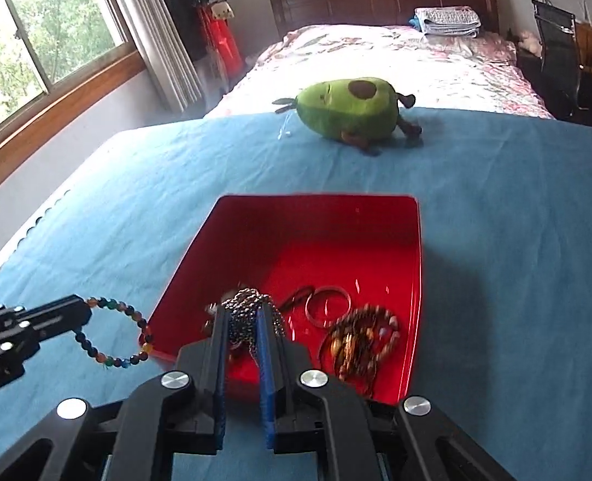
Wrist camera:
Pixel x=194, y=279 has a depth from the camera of 38 cm.
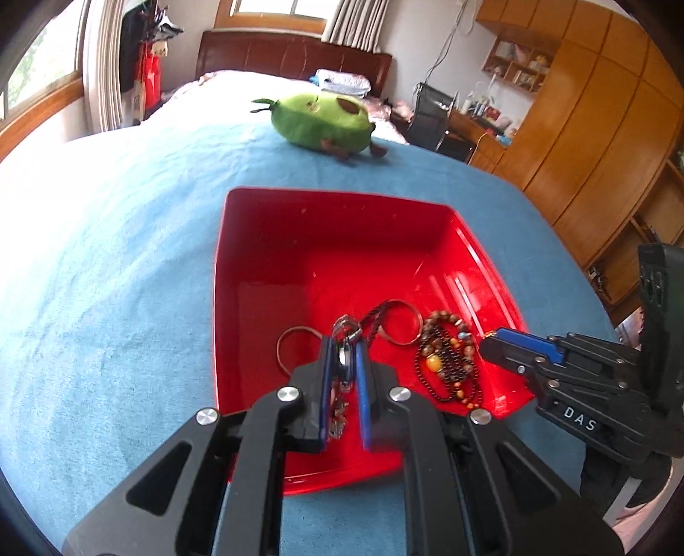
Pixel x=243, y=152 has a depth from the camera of 36 cm.
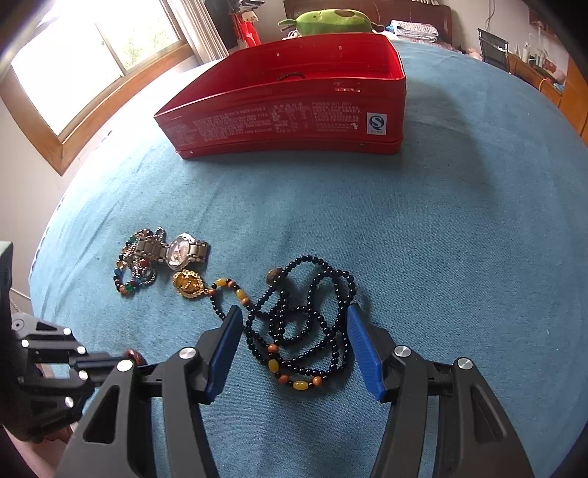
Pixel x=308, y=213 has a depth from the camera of 15 cm.
